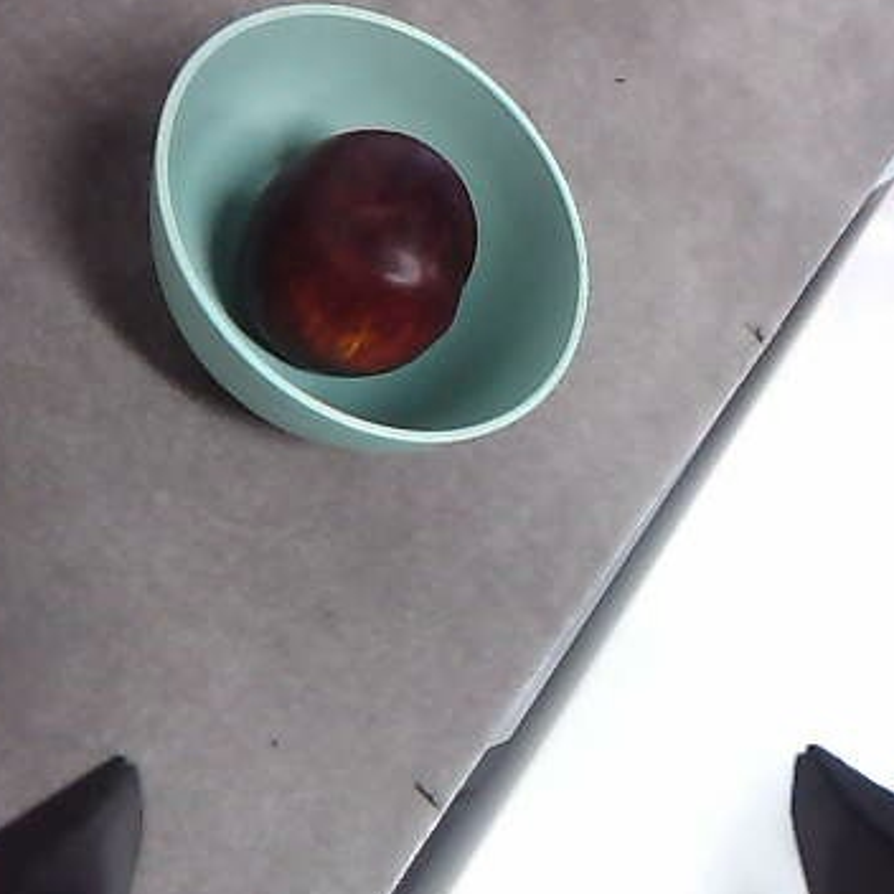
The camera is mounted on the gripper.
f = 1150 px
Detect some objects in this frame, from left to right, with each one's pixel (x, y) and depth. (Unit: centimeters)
light green bowl: [275, 82], 31.5 cm
dark red apple: [364, 247], 28.6 cm

